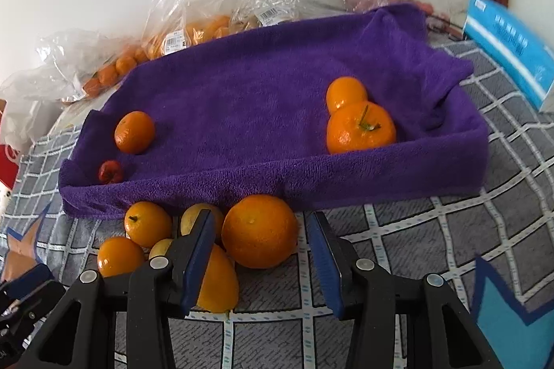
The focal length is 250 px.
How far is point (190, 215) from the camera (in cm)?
13.3
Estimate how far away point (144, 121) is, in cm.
20.4
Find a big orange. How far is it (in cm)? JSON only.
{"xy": [259, 231], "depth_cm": 11.2}
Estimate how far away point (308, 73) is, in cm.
22.4
